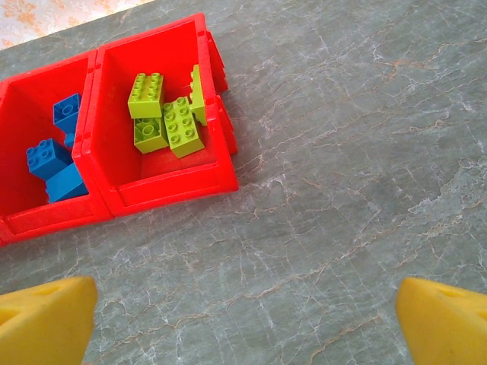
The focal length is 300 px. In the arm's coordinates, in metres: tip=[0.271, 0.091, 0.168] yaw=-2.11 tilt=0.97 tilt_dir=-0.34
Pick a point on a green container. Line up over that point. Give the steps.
Green container: pixel (171, 190)
Spot straight below the gripper: (303, 317)
Error right in the picture ≈ -0.101 m
Error up in the picture ≈ 0.102 m
Picture right, in the arm's axes = (cos(yaw), sin(yaw)) = (cos(-2.11), sin(-2.11)) = (-0.513, -0.858)
Picture up, in the arm's axes = (-sin(yaw), cos(yaw)) = (0.858, -0.513)
Move = error right × picture right + error up × picture up = -0.101 × (-0.513, -0.858) + 0.102 × (0.858, -0.513) = (0.139, 0.034) m
Target = tip + move = (0.271, 0.091) + (0.139, 0.034) = (0.410, 0.125) m
Distance to move = √(0.139² + 0.034²) = 0.143 m
Lined up already (within 0.02 m)? 0.143 ≥ 0.02, so no
